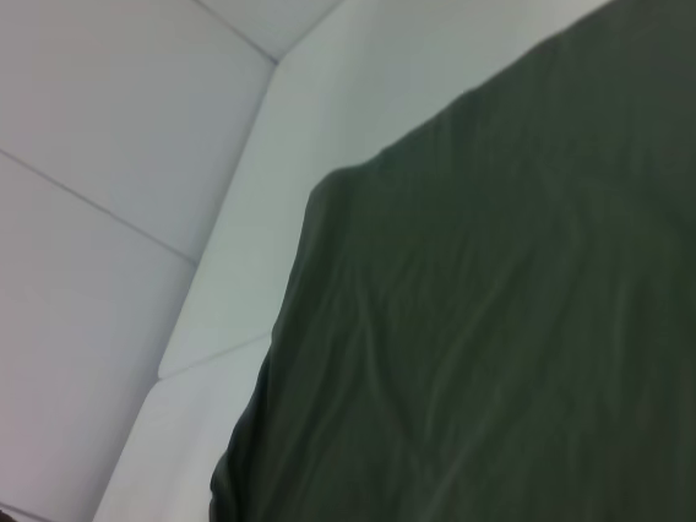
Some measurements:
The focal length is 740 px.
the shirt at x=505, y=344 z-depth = 17.5 inches.
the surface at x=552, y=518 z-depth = 13.9 inches.
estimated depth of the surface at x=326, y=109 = 37.1 inches.
